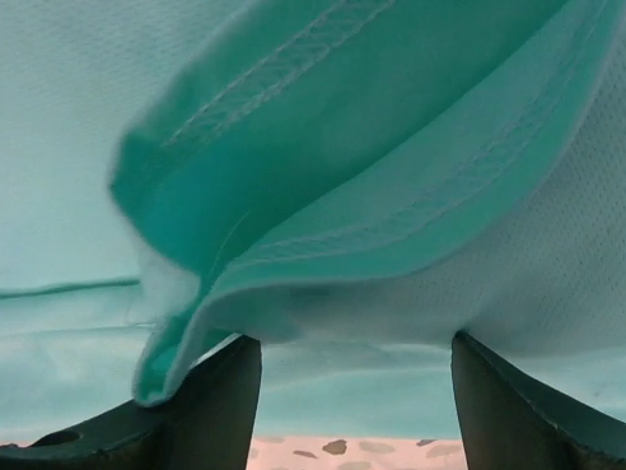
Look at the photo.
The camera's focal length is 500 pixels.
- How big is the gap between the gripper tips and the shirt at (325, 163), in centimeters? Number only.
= 6.4
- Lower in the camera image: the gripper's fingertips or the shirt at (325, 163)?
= the gripper's fingertips
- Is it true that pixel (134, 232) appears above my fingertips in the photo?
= yes
